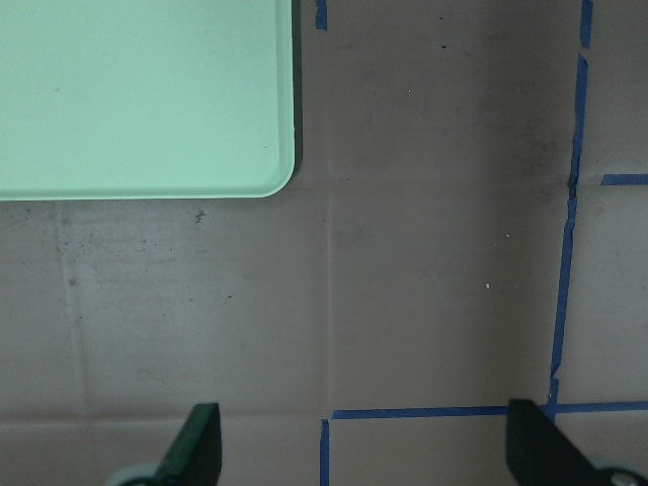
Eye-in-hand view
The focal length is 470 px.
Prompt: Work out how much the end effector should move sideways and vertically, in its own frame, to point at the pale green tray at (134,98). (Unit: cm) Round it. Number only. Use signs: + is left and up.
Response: [18, 16]

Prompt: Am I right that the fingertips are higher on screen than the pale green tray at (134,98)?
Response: no

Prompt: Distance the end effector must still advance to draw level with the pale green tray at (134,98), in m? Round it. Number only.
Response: 0.27

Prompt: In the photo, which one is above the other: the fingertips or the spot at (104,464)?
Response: the fingertips

